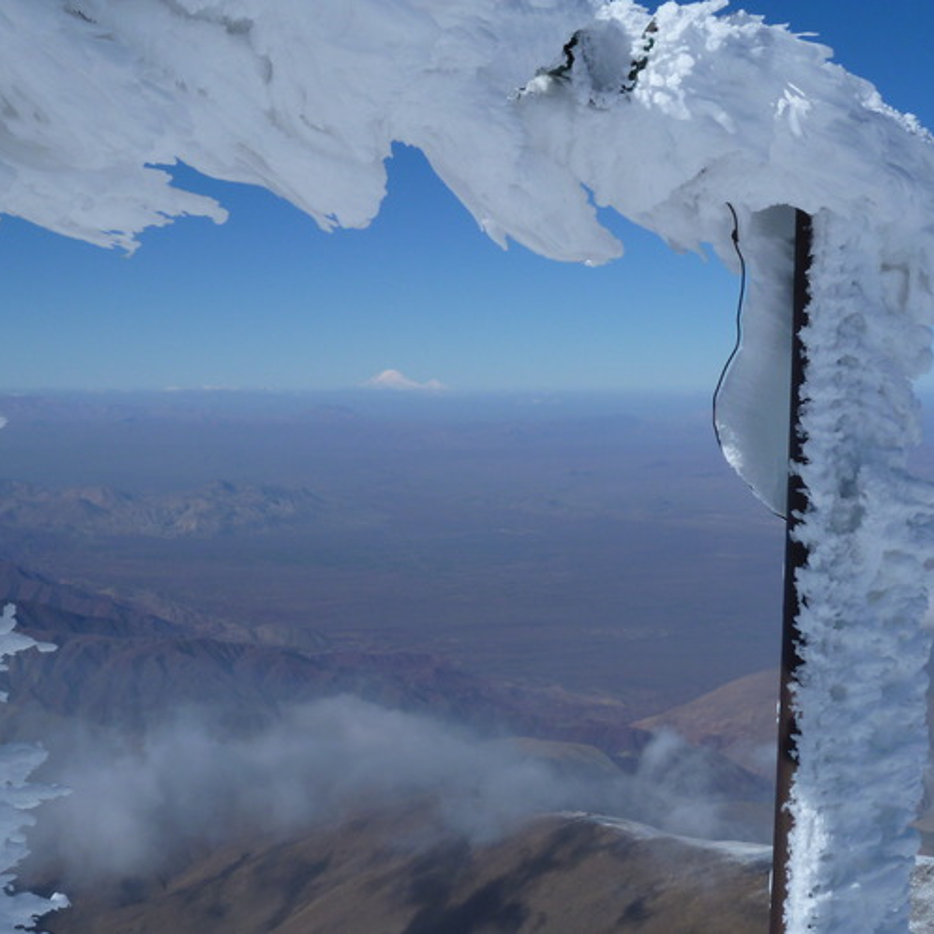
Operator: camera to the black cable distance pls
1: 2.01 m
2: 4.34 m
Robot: 1
